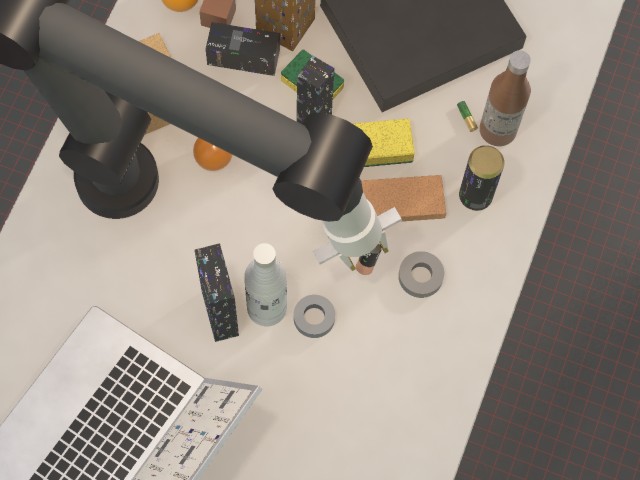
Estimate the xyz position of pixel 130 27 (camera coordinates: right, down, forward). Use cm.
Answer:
(-30.7, -34.4, 231.5)

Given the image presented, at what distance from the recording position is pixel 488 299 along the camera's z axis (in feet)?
7.088

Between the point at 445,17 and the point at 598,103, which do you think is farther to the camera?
the point at 598,103

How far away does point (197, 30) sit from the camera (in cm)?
231.5

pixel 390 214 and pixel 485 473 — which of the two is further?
pixel 485 473

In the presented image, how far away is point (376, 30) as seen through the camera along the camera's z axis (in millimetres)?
2274

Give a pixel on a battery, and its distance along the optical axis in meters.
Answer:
(368, 261), 2.070 meters

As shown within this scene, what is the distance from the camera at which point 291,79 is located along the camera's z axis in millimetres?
2255

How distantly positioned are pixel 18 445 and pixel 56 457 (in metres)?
0.058

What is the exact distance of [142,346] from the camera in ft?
6.925

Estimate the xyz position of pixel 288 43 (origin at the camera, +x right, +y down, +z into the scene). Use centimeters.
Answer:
(-5.0, -31.4, 228.7)

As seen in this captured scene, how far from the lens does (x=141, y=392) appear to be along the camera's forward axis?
208.6cm

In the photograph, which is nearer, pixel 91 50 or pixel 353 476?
pixel 91 50

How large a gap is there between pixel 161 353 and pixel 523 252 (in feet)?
1.871

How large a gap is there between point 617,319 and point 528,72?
783 mm

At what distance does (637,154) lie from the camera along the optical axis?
3030 mm

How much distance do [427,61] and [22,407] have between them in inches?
32.20

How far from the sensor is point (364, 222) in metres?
1.943
